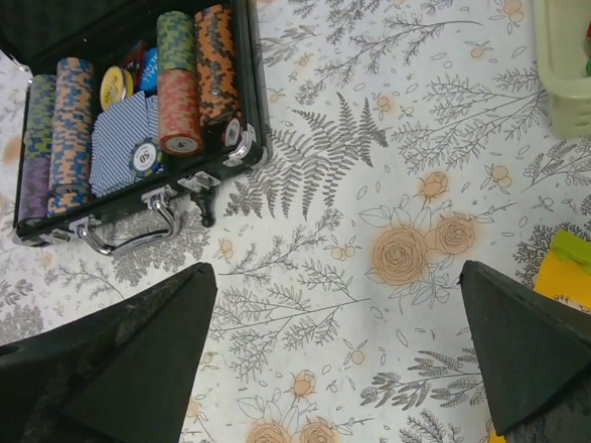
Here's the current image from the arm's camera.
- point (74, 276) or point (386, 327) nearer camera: point (386, 327)
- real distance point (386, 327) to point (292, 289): 8.1 cm
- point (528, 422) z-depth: 9.3 cm
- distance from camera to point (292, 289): 34.2 cm
